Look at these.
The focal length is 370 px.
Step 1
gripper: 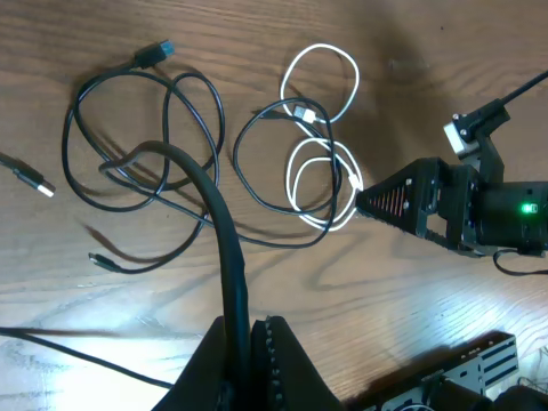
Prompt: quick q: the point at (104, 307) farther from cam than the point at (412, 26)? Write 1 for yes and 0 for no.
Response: 0

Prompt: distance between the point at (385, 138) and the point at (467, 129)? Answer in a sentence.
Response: The segment joining the point at (385, 138) and the point at (467, 129) has a length of 6.5in.

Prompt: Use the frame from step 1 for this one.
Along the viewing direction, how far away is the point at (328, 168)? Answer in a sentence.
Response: The distance between the lens and the point at (328, 168) is 18.1in.

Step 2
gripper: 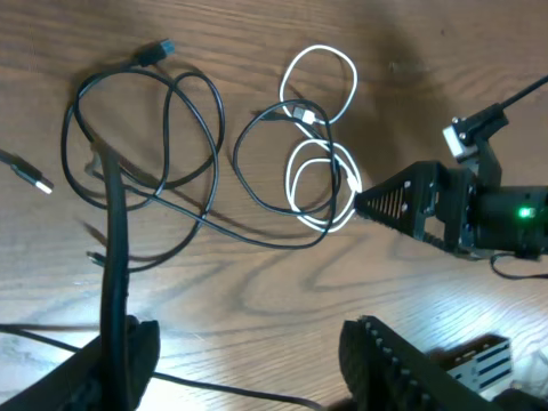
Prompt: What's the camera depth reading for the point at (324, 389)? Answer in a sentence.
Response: In camera coordinates, the point at (324, 389) has a depth of 17.8in.

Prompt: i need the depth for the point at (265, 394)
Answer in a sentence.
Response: In camera coordinates, the point at (265, 394) has a depth of 16.2in.

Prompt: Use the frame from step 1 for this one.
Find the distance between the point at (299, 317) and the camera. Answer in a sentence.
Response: The distance from the camera to the point at (299, 317) comes out to 17.1in.

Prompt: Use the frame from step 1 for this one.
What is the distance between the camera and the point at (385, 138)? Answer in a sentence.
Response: From the lens, the point at (385, 138) is about 20.1in away.

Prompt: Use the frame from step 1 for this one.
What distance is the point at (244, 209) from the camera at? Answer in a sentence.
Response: The distance from the camera to the point at (244, 209) comes out to 15.8in.

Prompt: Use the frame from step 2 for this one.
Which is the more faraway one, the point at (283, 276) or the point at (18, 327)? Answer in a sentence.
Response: Measured from the camera, the farther of the point at (283, 276) and the point at (18, 327) is the point at (283, 276).

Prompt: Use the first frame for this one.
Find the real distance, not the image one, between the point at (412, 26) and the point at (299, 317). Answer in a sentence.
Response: Measured in 3D, the distance from the point at (412, 26) to the point at (299, 317) is 17.2in.

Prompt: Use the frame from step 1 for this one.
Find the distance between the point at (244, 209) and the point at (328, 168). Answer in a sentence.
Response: The estimated distance from the point at (328, 168) to the point at (244, 209) is 4.9in.

